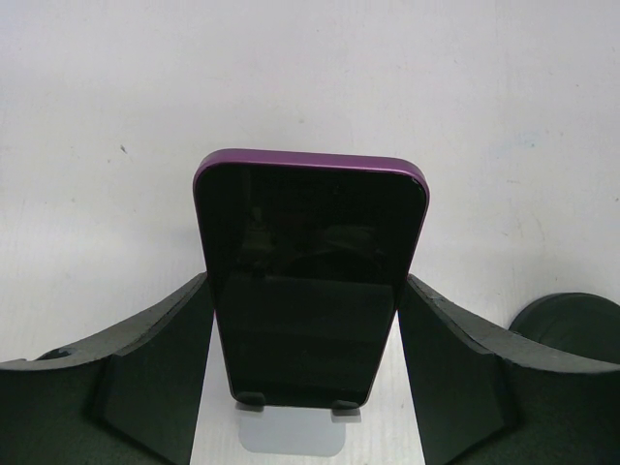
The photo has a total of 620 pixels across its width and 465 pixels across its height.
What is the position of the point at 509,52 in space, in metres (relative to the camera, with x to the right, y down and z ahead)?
(0.163, -0.154, 0.311)

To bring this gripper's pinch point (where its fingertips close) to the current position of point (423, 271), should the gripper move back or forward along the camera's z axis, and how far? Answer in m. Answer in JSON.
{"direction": "forward", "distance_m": 0.122}

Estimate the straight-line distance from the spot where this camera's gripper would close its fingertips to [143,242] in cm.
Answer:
16.4

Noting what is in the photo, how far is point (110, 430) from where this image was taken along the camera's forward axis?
0.070 m

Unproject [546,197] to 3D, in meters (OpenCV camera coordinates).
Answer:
(0.180, -0.032, 0.288)

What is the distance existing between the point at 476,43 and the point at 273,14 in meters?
0.168

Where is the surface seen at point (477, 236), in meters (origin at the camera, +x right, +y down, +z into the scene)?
(0.122, -0.001, 0.279)

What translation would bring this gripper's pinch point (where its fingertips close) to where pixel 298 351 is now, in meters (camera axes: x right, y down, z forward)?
(-0.004, 0.030, 0.011)

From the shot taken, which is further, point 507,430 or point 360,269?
point 360,269

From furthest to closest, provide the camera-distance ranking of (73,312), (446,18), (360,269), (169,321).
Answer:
(446,18) → (73,312) → (360,269) → (169,321)

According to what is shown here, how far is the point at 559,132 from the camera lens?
0.300 meters

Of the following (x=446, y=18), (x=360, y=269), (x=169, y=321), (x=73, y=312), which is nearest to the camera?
(x=169, y=321)

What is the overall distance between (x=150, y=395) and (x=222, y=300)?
0.055m

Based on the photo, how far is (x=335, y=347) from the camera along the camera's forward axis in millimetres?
158

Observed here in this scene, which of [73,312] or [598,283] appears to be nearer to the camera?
[73,312]

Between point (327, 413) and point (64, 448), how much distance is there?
0.210m

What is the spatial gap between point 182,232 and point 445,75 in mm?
238

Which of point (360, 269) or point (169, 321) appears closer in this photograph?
point (169, 321)

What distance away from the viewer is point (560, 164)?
11.58 inches

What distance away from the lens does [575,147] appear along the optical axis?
0.298 m

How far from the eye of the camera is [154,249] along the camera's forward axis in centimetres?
26.4

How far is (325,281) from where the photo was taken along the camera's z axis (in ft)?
0.431

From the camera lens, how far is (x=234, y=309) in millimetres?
144

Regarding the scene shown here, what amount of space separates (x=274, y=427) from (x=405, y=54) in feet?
0.967

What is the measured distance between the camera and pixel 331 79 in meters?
0.297

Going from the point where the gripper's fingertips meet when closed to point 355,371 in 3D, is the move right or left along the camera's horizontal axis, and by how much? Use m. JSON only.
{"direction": "right", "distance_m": 0.021}
